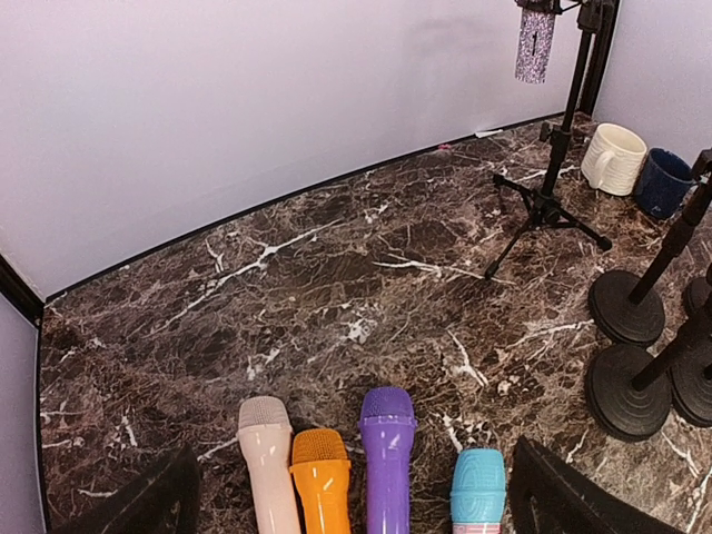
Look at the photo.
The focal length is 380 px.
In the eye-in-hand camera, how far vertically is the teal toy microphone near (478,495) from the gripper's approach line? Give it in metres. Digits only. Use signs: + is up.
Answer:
-0.165
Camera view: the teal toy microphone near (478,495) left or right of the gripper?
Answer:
right
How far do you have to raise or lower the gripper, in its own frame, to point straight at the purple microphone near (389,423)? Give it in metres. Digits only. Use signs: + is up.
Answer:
-0.138
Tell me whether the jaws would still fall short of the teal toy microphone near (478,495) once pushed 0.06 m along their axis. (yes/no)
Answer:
Yes
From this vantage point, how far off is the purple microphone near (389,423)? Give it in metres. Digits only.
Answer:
0.281
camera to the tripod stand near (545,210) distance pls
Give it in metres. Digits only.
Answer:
0.418
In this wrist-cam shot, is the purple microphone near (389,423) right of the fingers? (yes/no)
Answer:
Yes
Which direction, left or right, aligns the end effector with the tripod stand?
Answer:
right
